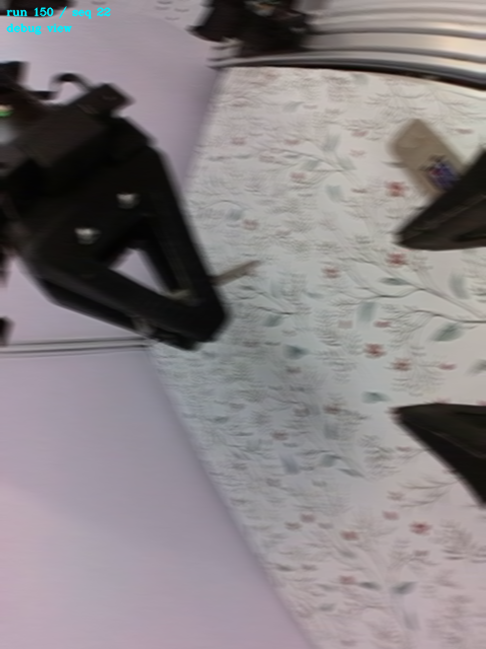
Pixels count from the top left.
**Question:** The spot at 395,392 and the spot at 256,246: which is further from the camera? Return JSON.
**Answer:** {"estimate": "spot at 256,246"}

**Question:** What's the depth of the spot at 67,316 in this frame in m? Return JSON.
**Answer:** {"estimate_m": 0.81}

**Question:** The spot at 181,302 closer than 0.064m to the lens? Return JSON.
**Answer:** {"estimate": false}

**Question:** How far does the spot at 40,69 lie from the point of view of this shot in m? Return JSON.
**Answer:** {"estimate_m": 0.46}

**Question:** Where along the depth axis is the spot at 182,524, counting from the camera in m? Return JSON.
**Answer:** {"estimate_m": 0.55}

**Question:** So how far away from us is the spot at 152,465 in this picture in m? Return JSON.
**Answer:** {"estimate_m": 0.64}

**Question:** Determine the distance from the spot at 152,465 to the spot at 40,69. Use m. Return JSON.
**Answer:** {"estimate_m": 0.81}

